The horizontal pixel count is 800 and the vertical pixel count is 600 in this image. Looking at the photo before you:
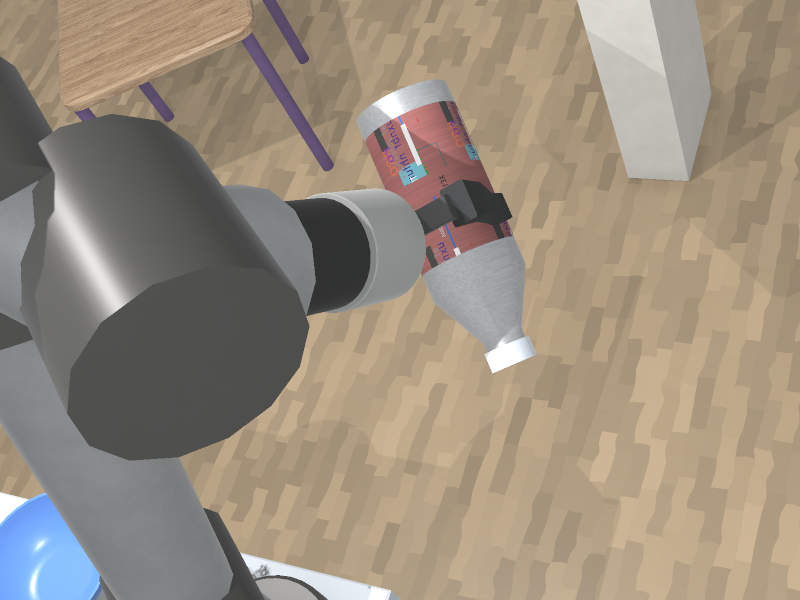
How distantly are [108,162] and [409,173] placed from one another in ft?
0.85

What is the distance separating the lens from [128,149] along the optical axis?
18.43 inches

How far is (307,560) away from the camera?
6.739 feet

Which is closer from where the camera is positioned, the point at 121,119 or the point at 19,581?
the point at 121,119

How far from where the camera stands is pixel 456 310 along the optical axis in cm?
69.0

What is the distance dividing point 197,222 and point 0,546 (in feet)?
2.48

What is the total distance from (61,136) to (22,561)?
72.5 centimetres

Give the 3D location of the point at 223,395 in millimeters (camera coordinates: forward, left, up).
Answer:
(468, 74, -40)

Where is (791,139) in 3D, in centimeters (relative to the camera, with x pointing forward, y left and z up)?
(218.0, -76.5, 31.3)

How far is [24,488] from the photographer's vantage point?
237.4cm

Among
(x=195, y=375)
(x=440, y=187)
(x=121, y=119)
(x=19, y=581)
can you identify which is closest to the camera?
(x=195, y=375)

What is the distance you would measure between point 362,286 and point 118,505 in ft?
0.67

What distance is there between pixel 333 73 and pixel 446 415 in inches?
40.28

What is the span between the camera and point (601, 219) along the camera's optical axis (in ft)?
7.33

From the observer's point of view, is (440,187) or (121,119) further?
(440,187)

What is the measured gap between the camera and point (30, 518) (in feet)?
3.56

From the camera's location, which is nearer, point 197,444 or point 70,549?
point 197,444

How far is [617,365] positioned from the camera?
204.9 cm

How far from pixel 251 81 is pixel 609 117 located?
95.5 cm

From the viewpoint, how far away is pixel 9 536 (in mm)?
1081

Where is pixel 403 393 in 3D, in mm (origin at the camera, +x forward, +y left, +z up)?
(2175, -7, -182)

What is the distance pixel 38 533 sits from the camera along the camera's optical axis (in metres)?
1.09

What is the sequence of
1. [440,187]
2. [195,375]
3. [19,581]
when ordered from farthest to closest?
1. [19,581]
2. [440,187]
3. [195,375]
